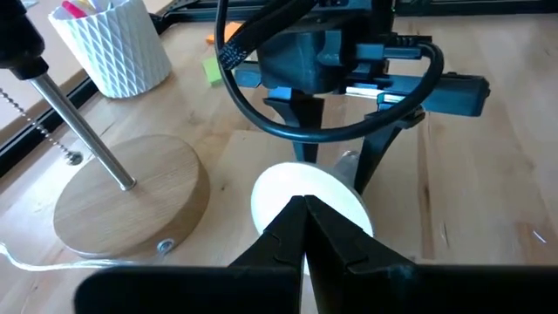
Find the distance between pixel [445, 92] and the camera.
Answer: 155 millimeters
Which sits in front relative to the camera, pixel [393, 167] or pixel [516, 262]?
Answer: Pixel [516, 262]
Pixel [197, 123] — depth?
Answer: 369 millimeters
pixel [409, 155] further from lens than pixel [134, 225]
Reply YES or NO.
Answer: YES
